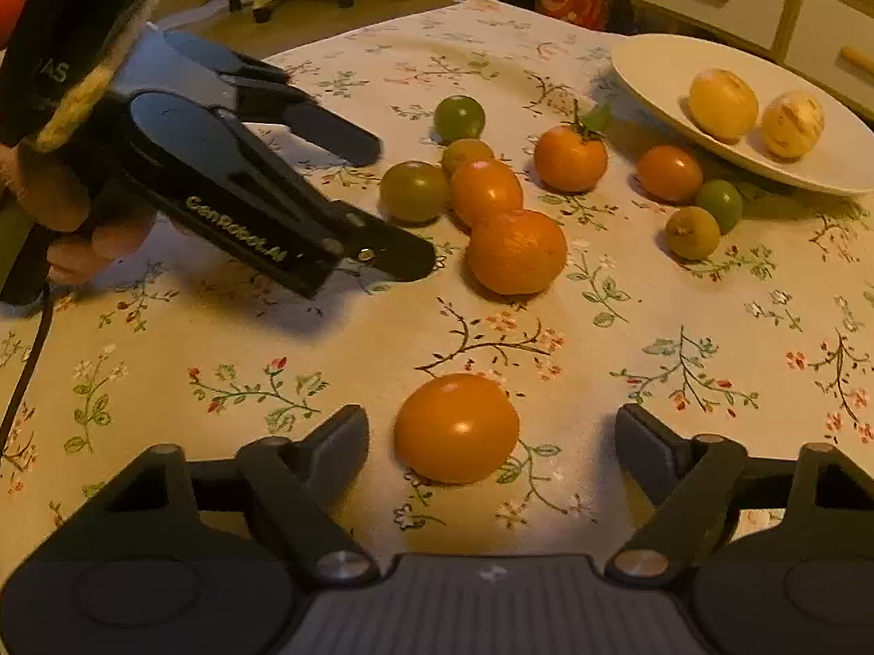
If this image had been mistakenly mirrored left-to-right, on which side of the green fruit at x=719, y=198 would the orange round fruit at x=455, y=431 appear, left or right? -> Right.
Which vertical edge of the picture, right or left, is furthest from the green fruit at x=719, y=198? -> Left.
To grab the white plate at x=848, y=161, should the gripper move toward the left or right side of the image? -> Right.
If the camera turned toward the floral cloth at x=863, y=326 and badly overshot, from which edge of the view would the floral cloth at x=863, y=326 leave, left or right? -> Left.
